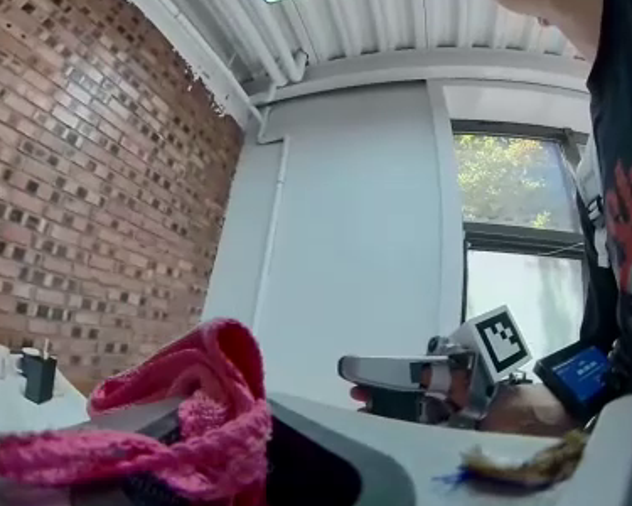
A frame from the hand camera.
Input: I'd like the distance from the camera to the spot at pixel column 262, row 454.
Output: 0.073 metres
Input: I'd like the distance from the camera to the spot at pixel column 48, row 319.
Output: 0.599 metres
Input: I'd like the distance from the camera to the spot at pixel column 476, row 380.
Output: 0.212 metres
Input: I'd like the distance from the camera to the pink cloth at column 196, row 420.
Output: 0.077 metres
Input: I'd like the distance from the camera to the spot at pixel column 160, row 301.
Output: 1.157 metres
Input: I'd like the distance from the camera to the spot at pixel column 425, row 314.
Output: 1.175 metres
